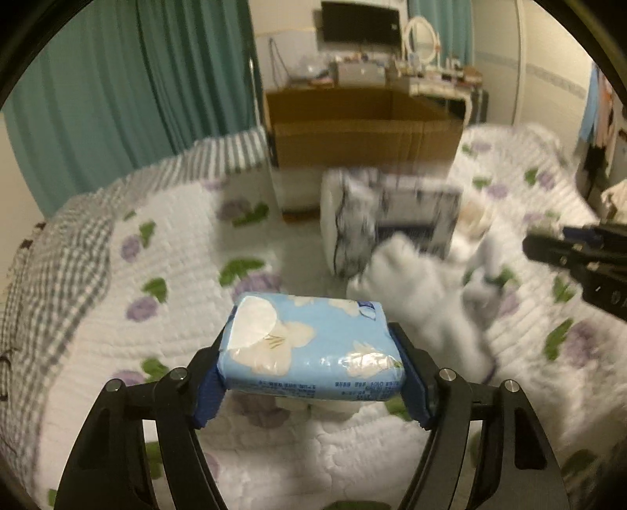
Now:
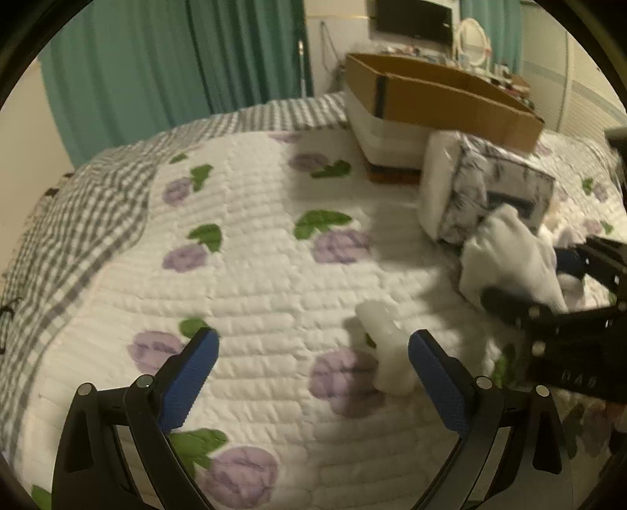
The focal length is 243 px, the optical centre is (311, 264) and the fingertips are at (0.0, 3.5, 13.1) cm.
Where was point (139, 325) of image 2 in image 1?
[113, 367]
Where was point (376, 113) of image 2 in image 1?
[274, 164]
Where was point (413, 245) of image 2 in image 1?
[320, 281]
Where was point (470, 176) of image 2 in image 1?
[351, 216]
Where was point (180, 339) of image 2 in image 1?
[143, 375]
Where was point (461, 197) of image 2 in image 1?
[347, 236]
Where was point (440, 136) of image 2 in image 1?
[327, 180]
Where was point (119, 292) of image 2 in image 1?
[95, 342]
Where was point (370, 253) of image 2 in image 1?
[279, 293]
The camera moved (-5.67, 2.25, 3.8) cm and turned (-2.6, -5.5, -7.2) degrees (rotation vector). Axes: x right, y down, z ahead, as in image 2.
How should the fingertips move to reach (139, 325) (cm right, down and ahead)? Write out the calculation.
Same point in image 1: (113, 367)
Lens distortion: too large to triangulate
Estimated depth ≈ 14.1 cm
Right of the camera ≈ -12.6 cm
Down from the camera ≈ 4.5 cm
Offset = (right, down, depth) − fingertips = (-12.6, 4.5, 14.1) − (0.0, 3.5, 13.1) = (-12.6, 1.0, 1.0) cm
Between the fingers? no
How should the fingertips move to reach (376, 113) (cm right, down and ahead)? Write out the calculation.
Same point in image 1: (274, 164)
Lens distortion: too large to triangulate
Estimated depth ≈ 16.6 cm
Right of the camera ≈ 5.3 cm
Down from the camera ≈ -12.3 cm
Offset = (right, down, depth) − fingertips = (5.3, -12.3, 16.6) − (0.0, 3.5, 13.1) = (5.3, -15.8, 3.5) cm
Between the fingers? no
